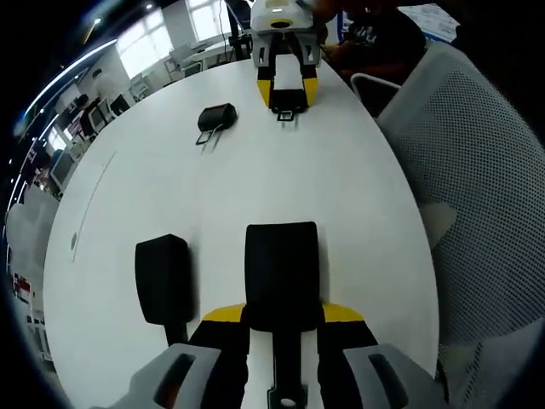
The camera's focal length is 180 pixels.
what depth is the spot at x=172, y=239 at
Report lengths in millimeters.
About 130 mm.
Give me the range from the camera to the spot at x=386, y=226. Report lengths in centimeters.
About 14.6 cm.
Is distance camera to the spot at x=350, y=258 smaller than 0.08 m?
No.
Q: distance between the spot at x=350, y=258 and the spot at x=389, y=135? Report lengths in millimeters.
About 192 mm.
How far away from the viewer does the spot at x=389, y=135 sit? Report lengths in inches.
About 8.0 in.
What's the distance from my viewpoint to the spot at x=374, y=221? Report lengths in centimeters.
About 14.9 cm.
